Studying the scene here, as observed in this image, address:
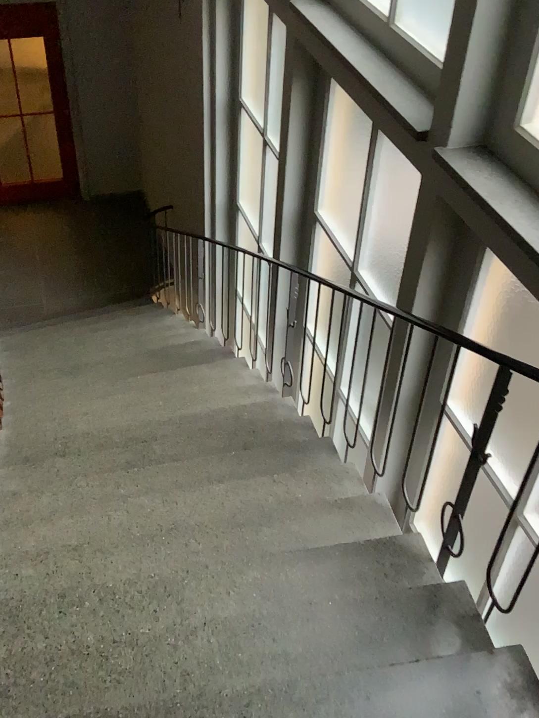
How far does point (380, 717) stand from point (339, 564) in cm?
77

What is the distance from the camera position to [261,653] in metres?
2.20

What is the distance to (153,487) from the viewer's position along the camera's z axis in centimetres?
343

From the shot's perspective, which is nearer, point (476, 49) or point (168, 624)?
point (168, 624)

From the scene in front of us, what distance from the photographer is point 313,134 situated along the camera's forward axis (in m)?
4.35

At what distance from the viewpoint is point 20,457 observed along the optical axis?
3.91m

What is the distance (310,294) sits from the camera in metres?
4.24

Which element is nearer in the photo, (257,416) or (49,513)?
(49,513)

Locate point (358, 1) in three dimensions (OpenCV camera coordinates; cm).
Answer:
(41, -167, 363)

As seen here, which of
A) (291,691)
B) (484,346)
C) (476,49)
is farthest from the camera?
(484,346)

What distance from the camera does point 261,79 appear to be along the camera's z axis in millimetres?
4738

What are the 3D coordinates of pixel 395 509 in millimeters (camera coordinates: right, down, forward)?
(492, 589, 3117)

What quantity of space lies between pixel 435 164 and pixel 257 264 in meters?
2.14

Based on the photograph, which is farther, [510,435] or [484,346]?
[484,346]

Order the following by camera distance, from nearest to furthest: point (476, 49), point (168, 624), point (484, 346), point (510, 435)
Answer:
point (168, 624) → point (476, 49) → point (510, 435) → point (484, 346)

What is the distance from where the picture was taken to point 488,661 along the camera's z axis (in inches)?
83.2

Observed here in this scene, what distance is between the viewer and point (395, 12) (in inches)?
131

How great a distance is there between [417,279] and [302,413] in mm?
1348

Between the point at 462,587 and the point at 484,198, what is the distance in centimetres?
124

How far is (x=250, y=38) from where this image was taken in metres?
4.85

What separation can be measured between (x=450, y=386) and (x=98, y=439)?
6.09 feet

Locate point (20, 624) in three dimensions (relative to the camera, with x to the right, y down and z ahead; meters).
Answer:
(-0.76, 0.81, 2.41)

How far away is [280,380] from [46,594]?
227 centimetres
